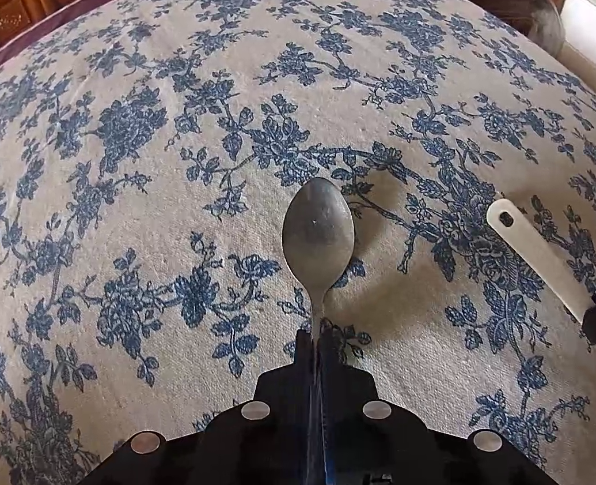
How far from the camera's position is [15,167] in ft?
0.618

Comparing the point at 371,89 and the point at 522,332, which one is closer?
the point at 522,332

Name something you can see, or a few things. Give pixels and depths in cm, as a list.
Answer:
- metal spoon (319,235): 14.9 cm

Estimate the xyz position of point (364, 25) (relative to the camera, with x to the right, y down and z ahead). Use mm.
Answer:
(51, -174, 242)

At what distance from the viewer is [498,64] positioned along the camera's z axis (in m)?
0.222

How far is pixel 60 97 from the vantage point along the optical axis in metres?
0.221

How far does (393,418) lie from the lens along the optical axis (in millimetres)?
74

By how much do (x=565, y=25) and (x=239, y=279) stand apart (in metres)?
1.793

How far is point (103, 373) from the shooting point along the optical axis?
4.95 inches

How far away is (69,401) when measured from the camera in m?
0.119

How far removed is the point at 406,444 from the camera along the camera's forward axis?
0.212 ft

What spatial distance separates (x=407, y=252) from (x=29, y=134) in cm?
27.3

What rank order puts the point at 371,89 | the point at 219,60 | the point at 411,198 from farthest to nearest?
the point at 219,60 > the point at 371,89 > the point at 411,198

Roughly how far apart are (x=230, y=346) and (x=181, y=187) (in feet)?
0.274

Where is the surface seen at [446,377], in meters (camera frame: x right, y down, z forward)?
(0.057, 0.052, 0.121)

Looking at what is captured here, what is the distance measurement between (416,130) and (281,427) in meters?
0.166

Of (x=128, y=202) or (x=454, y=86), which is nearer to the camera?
(x=128, y=202)

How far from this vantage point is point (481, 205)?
158 mm
